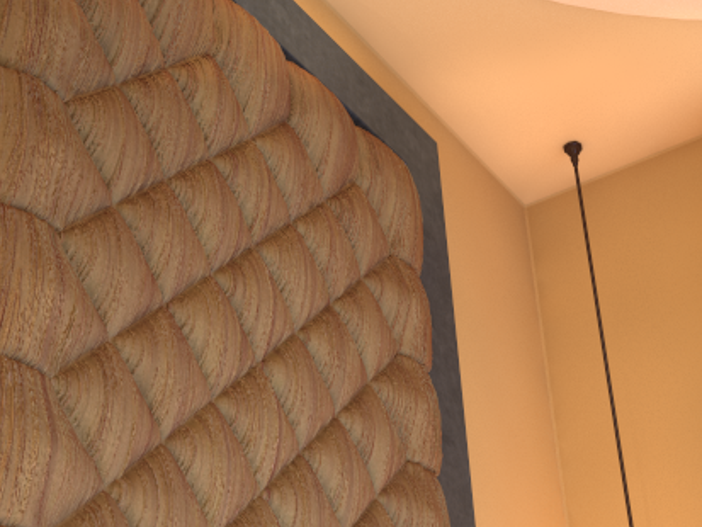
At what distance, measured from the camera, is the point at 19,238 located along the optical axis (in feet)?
8.46

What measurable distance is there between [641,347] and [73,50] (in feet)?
7.45

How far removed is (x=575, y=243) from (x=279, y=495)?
215cm

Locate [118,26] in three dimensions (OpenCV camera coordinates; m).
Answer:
(-0.46, -0.47, 3.09)

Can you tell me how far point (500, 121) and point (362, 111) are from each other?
0.77 meters

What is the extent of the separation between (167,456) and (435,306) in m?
1.44

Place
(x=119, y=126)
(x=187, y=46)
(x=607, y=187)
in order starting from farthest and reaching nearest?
(x=607, y=187), (x=187, y=46), (x=119, y=126)

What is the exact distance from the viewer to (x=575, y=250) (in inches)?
192

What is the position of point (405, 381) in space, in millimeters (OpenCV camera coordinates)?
(131, 285, 3627)

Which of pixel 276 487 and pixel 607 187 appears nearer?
pixel 276 487

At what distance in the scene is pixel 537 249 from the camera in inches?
196

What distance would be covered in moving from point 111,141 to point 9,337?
567 mm

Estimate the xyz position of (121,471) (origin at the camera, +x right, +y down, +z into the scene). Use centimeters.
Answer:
(-39, 36, 261)

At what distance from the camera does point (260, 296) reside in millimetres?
3176

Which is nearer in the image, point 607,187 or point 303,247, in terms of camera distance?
point 303,247

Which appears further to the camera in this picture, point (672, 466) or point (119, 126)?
point (672, 466)

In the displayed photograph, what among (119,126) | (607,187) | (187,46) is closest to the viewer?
(119,126)

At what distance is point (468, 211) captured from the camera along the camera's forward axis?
4624mm

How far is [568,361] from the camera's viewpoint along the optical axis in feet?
15.4

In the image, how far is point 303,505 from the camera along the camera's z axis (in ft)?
9.93

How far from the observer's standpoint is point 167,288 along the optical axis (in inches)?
116

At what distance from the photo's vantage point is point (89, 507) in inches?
99.1

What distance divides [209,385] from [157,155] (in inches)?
18.5
